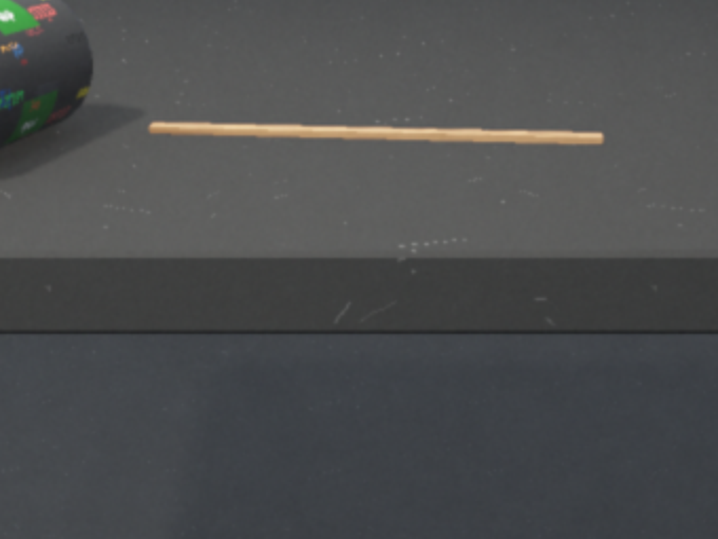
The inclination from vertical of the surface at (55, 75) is 2 deg.
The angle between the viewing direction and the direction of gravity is 71 deg.
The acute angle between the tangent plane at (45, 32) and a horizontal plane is 59 deg.
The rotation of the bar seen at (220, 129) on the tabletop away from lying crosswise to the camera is 6 deg.
